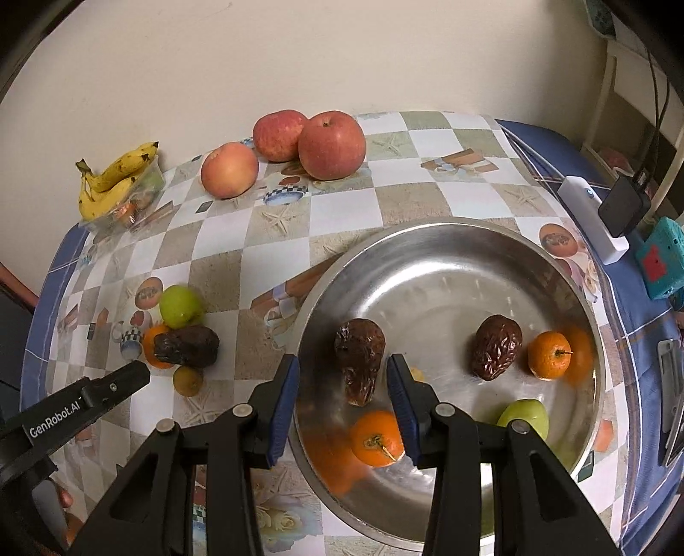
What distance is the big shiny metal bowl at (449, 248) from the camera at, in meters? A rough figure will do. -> 0.19
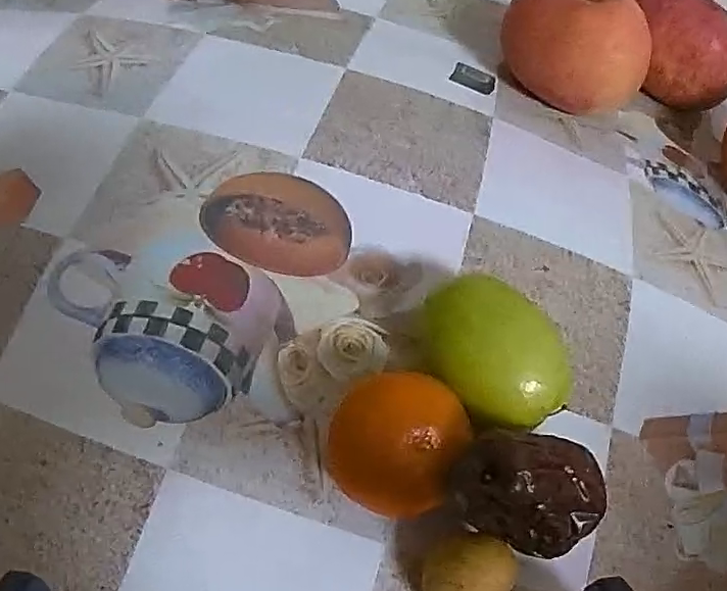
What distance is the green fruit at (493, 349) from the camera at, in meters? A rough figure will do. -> 0.17
